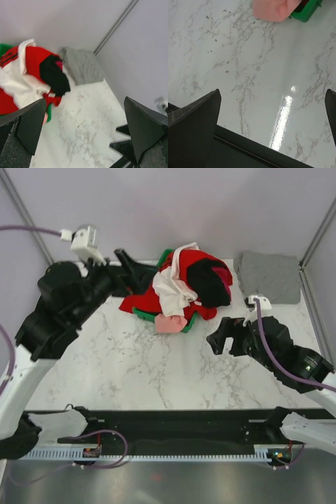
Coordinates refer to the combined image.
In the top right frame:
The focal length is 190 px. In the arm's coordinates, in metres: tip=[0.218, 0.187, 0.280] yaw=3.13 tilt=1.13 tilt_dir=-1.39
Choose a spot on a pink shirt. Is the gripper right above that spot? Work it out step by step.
Pink shirt: at (275, 2)
Spot straight below the gripper: (322, 106)
Error right in the image ≈ -0.069 m
Error up in the image ≈ 0.211 m
Image right, in the arm's axes = (cos(yaw), sin(yaw)) = (cos(3.13), sin(3.13)) = (-1.000, 0.012)
Image up, in the arm's axes = (-sin(yaw), cos(yaw)) = (-0.012, -1.000)
Move = error right * image right + error up * image up = -0.069 * (-1.000, 0.012) + 0.211 * (-0.012, -1.000) = (0.066, -0.212) m
Goal = tip + move = (0.218, 0.187) + (0.066, -0.212) = (0.284, -0.025) m
Distance to move = sqrt(0.066^2 + (-0.212)^2) = 0.222 m
Lined up (within 0.02 m)? 0.222 >= 0.02, so no
